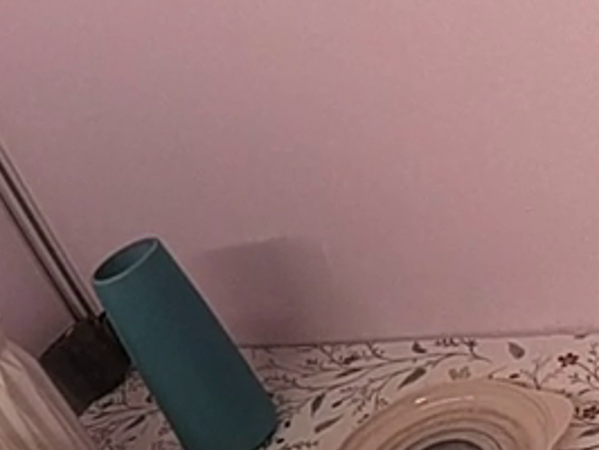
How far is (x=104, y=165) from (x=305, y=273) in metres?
0.268

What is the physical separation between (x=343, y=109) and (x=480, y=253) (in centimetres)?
17.3

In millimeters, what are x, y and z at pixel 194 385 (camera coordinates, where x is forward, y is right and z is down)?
(663, -93, 141)

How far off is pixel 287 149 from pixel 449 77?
0.184 meters

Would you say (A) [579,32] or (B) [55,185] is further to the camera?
(B) [55,185]

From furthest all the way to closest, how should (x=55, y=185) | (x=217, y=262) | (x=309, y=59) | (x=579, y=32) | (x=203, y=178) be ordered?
1. (x=55, y=185)
2. (x=217, y=262)
3. (x=203, y=178)
4. (x=309, y=59)
5. (x=579, y=32)

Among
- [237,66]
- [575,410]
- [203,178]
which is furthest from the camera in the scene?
[203,178]

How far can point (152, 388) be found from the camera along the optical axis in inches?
26.59

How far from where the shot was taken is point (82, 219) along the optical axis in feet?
3.084

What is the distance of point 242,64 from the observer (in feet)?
2.253

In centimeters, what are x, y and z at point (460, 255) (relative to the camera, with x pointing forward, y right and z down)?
(67.4, 14.3, 2.6)

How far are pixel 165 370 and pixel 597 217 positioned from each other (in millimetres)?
387

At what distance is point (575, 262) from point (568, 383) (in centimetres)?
10.1

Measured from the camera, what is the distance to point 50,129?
87.8 cm

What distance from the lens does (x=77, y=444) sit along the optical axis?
61.8cm

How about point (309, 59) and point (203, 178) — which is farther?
point (203, 178)

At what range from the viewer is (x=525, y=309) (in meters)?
0.666

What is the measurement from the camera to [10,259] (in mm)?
970

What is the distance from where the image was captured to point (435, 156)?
24.98 inches

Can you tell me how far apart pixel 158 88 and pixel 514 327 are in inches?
16.29

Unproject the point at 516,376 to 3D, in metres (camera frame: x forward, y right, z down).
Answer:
(0.628, 0.186, 0.127)

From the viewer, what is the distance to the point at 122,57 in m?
0.758
